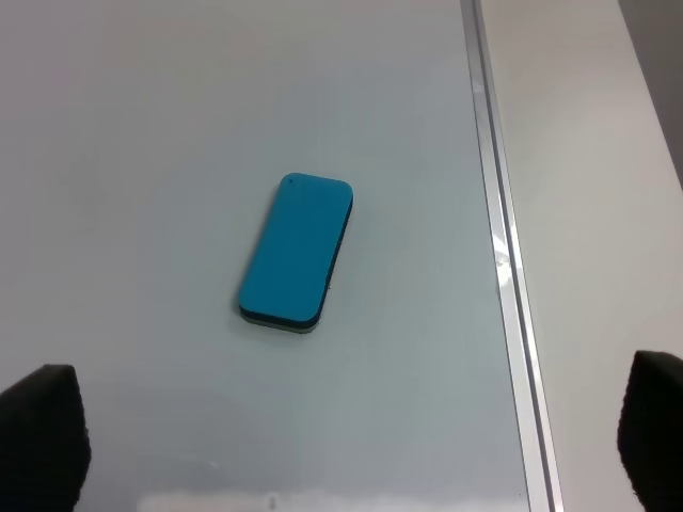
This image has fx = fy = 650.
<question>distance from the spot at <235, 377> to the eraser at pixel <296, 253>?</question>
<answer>83 mm</answer>
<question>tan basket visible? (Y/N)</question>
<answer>N</answer>
